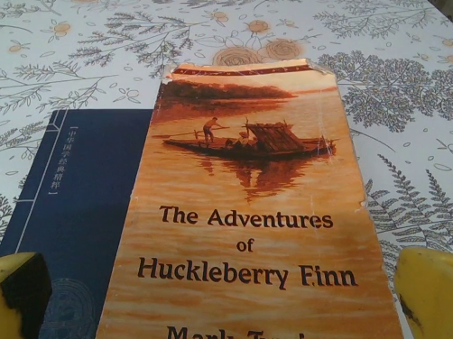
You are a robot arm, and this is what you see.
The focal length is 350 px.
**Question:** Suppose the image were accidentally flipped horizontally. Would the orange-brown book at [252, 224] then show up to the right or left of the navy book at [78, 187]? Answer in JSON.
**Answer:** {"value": "left"}

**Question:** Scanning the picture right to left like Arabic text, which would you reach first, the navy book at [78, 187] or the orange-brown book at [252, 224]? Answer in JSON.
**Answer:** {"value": "the orange-brown book"}

